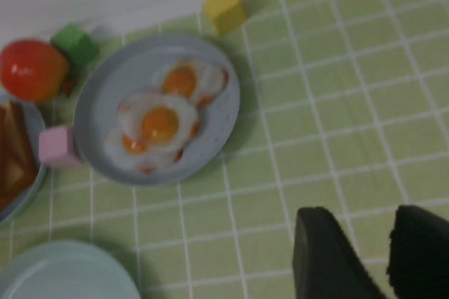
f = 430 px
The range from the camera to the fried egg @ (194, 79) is 0.46 m.
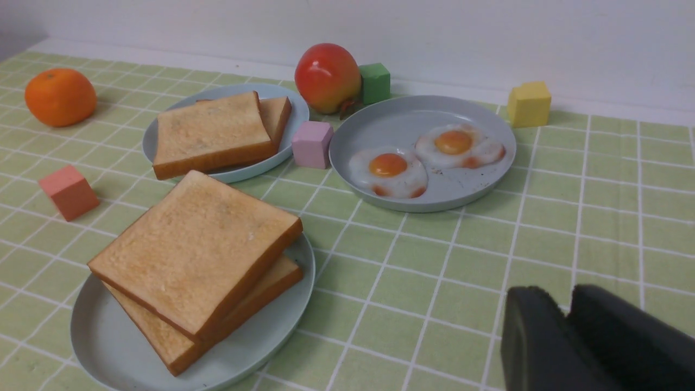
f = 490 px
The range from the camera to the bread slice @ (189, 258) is 0.37 m.
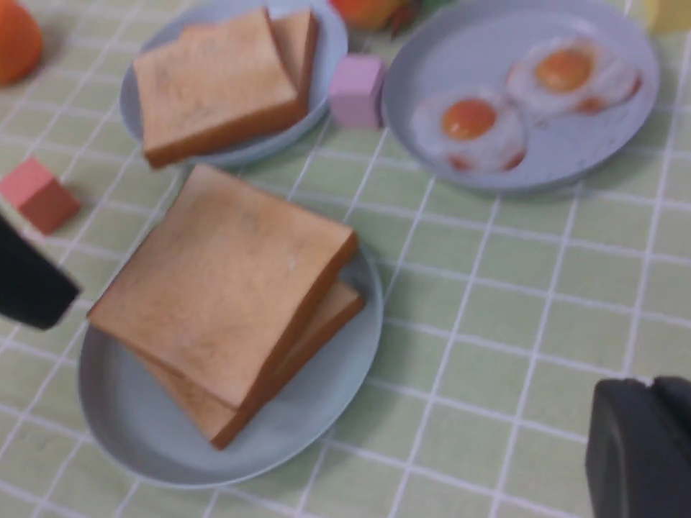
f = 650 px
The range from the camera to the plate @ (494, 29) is 0.51 m.
